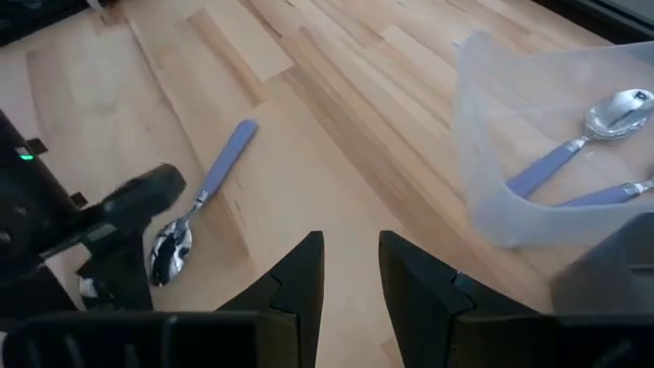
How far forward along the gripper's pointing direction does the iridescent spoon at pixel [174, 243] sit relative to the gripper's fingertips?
138 mm from the fingertips.
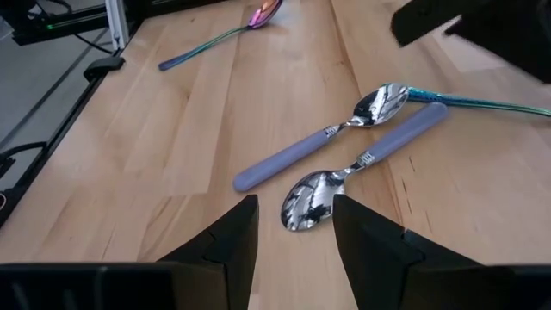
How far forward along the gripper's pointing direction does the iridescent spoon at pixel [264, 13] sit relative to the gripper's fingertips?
347 mm from the fingertips.
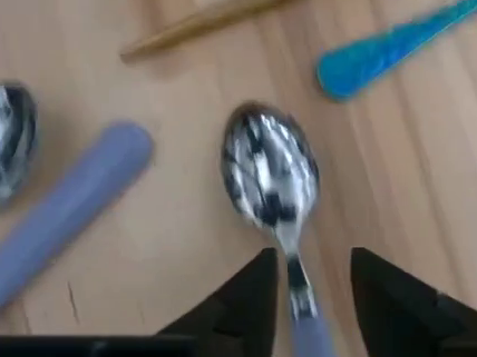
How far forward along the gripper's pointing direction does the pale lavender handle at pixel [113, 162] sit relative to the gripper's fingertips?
33 mm from the fingertips.
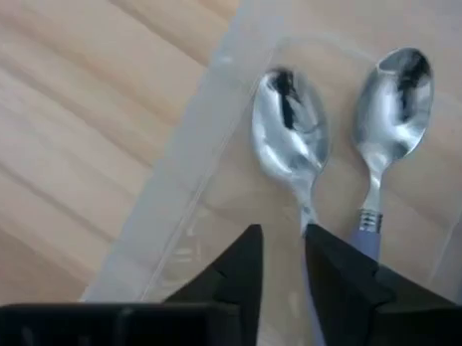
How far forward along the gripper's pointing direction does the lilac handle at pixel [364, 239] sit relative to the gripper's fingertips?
27 mm from the fingertips.
